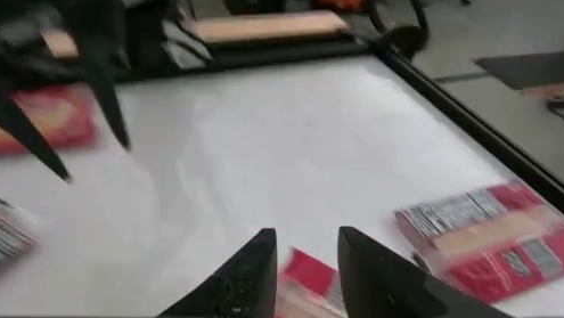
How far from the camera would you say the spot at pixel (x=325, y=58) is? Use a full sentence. The distance between the lens and the spot at pixel (x=325, y=58) is 59.3 cm.
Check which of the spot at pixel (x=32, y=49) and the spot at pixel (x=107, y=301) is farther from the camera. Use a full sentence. Between the spot at pixel (x=32, y=49) and the spot at pixel (x=107, y=301), the greater distance from the camera belongs to the spot at pixel (x=32, y=49).
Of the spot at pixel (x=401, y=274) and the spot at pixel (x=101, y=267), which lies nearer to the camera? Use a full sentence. Comparing the spot at pixel (x=401, y=274) with the spot at pixel (x=101, y=267), the nearer to the camera is the spot at pixel (x=401, y=274).
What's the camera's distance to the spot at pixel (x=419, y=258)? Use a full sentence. Relative to the camera, the spot at pixel (x=419, y=258) sits at a depth of 31.6 cm.
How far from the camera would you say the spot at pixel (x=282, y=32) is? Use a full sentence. The spot at pixel (x=282, y=32) is at a depth of 62.5 cm.
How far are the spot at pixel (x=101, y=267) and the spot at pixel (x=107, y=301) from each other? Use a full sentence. A straight line from the spot at pixel (x=101, y=267) to the spot at pixel (x=107, y=301) would be 3.1 cm long.
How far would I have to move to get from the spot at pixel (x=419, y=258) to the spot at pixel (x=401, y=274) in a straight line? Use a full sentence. The direct distance between the spot at pixel (x=419, y=258) and the spot at pixel (x=401, y=274) works out to 26.7 cm.
